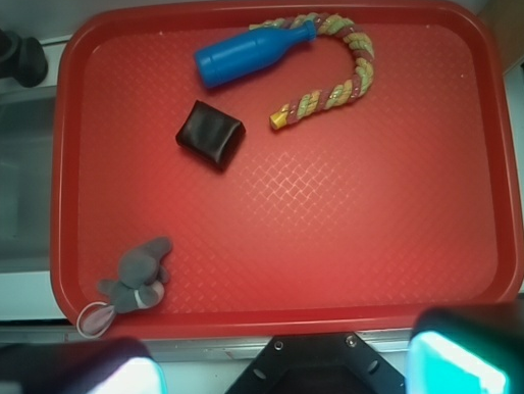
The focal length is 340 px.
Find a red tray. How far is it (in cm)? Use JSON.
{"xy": [387, 244], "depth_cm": 29.8}
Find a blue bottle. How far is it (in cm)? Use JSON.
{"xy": [248, 53], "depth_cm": 28.4}
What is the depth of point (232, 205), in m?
0.296
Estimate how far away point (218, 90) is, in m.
0.304
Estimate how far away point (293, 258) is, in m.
0.294
